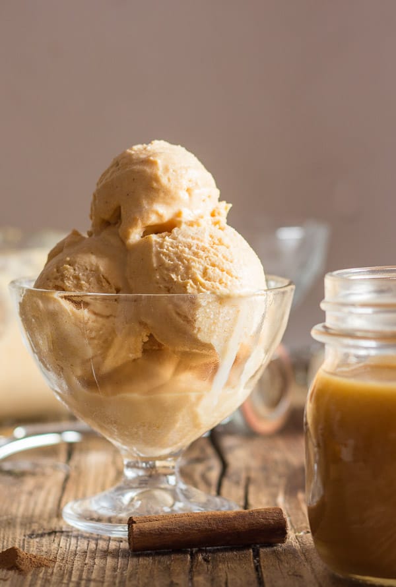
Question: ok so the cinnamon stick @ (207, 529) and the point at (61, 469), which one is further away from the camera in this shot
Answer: the point at (61, 469)

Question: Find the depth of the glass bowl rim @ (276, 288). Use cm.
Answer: ~44.2 cm

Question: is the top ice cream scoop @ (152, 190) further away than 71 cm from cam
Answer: no

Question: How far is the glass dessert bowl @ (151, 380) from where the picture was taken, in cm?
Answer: ~42.7 cm

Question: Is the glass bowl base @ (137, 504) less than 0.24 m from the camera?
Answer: no

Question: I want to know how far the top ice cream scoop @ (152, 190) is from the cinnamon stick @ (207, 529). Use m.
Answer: ~0.122 m

